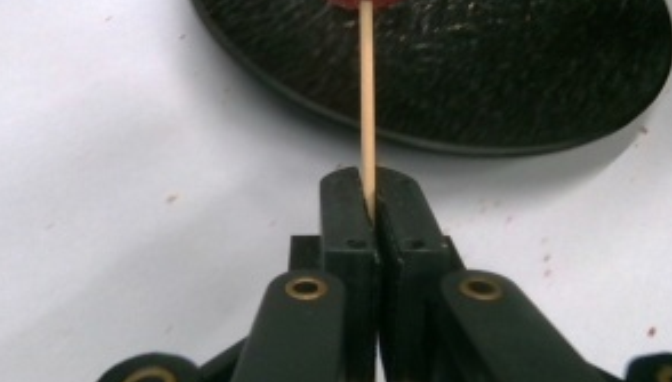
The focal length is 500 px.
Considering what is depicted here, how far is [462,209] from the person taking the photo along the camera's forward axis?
6.84 inches

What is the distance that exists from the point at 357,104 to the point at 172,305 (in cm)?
8.7

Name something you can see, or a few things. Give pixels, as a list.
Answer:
- thin wooden skewer [366,88]

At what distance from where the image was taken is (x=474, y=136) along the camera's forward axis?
16.4 centimetres

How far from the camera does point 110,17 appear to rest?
7.88 inches

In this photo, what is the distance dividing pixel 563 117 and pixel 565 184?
25mm

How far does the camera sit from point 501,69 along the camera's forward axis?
0.654 ft

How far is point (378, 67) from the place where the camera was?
0.189m

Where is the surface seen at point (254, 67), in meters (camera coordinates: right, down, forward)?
(-0.027, -0.041, 0.164)

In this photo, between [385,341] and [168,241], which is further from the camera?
[168,241]

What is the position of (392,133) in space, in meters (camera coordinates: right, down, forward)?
(0.017, -0.018, 0.157)

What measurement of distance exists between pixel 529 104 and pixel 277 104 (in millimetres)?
93

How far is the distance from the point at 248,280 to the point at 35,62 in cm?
12.1

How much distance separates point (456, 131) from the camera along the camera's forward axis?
166 mm

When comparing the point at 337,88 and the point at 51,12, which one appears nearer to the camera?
the point at 337,88

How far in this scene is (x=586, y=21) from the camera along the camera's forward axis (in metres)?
0.220

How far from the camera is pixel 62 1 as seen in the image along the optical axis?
202mm
